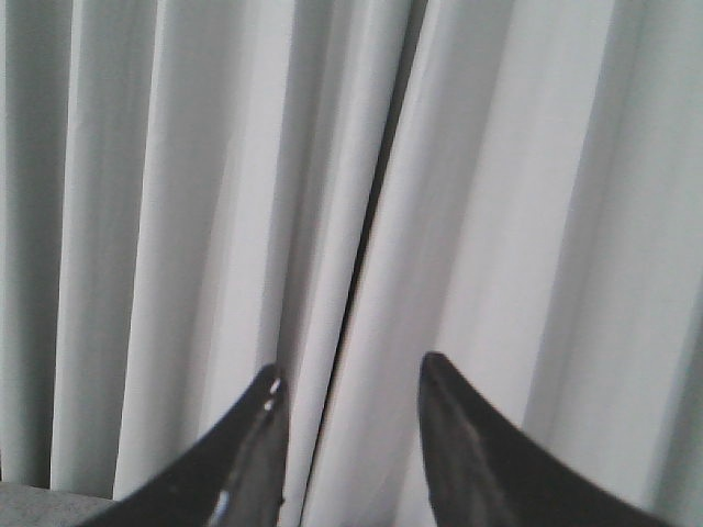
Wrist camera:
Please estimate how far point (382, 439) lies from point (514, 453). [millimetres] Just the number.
639
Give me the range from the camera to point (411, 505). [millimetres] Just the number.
710
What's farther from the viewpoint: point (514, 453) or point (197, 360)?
point (197, 360)
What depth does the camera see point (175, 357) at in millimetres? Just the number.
671
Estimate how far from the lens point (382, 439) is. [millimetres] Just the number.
678
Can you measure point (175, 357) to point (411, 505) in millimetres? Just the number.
360
